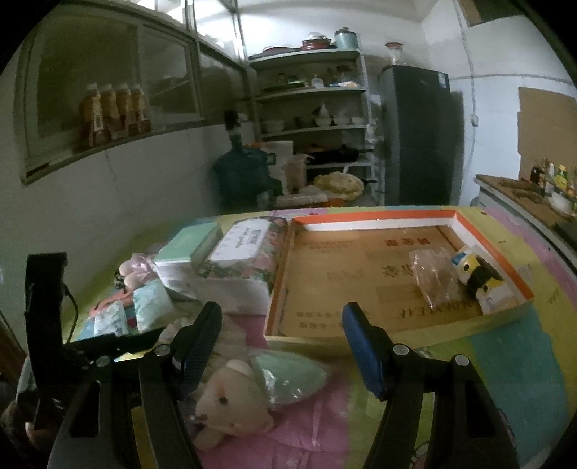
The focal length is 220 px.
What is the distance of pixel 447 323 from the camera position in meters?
0.171

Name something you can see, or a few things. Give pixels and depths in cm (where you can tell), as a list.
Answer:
- penguin-like toy (479, 277)
- water jug (245, 173)
- dark fridge (418, 137): 142.8 cm
- orange-rimmed cardboard tray (378, 220): 33.7 cm
- mint wrap (293, 377): 13.0 cm
- clear bag (428, 274)

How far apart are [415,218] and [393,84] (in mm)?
1664

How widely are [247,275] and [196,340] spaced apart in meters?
0.125

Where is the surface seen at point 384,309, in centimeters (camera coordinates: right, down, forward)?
(10.3, 6.5, 20.7)

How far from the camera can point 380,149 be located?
6.070ft

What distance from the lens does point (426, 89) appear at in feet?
3.816

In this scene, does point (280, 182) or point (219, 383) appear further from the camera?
point (280, 182)

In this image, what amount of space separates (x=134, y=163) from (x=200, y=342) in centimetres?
64.6

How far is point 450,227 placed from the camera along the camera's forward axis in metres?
0.313

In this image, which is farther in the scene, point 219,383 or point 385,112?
point 385,112

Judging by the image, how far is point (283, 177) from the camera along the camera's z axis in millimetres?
1353

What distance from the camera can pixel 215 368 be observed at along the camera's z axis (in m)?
0.154

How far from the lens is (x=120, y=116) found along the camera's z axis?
0.409m

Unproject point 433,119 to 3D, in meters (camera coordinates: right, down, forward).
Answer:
(1.242, -1.054, 1.312)

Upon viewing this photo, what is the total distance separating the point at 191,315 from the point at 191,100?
1.185 m

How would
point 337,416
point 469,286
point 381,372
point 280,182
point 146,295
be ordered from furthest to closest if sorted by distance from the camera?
point 280,182 → point 146,295 → point 469,286 → point 337,416 → point 381,372

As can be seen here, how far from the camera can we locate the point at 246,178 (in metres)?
0.999
